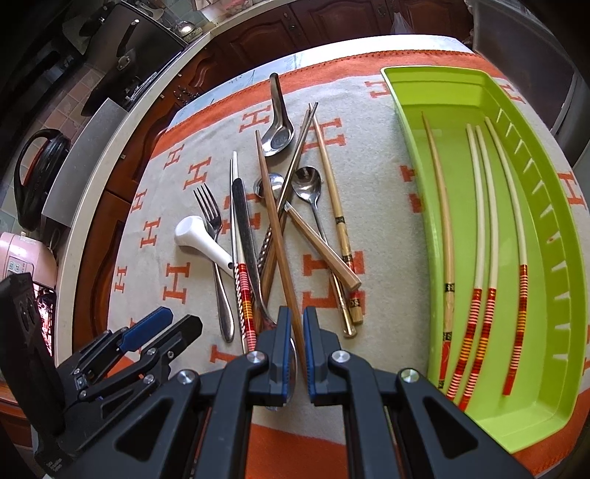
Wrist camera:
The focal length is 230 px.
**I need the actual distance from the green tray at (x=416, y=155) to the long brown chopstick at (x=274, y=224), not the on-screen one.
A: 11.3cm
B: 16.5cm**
A: 11.3cm

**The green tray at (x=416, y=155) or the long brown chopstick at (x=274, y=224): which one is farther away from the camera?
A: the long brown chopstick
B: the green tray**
A: the long brown chopstick

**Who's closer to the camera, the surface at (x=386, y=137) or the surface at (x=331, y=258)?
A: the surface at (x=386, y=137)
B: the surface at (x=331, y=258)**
B: the surface at (x=331, y=258)

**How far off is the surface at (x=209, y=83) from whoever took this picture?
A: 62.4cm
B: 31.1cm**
A: 62.4cm

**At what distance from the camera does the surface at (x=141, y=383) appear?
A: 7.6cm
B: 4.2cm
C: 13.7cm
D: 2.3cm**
A: 7.6cm

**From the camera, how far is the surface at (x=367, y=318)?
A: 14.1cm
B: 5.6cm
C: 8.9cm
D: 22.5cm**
A: 14.1cm

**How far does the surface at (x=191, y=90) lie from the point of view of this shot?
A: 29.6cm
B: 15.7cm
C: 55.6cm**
C: 55.6cm

